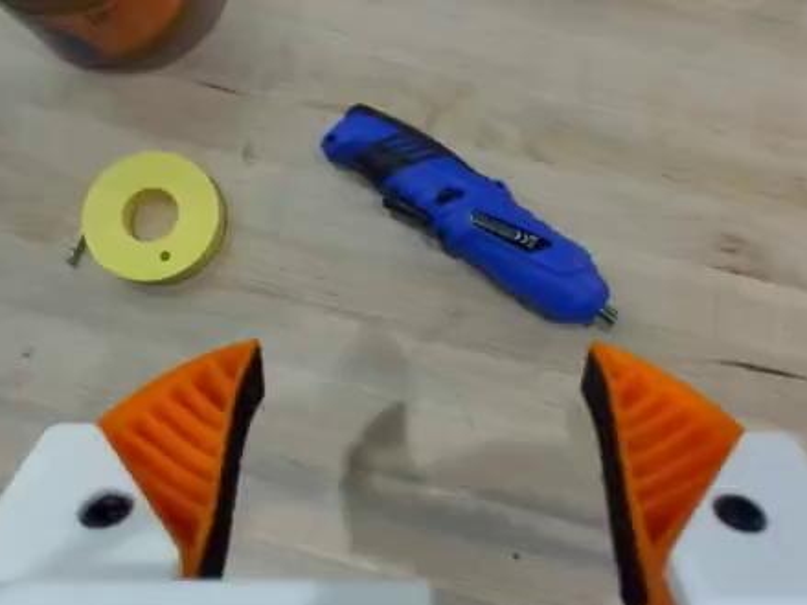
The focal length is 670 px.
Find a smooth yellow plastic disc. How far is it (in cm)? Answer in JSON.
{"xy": [159, 260], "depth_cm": 43.4}
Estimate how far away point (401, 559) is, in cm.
41.6
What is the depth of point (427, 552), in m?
0.417
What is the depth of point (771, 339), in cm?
44.0
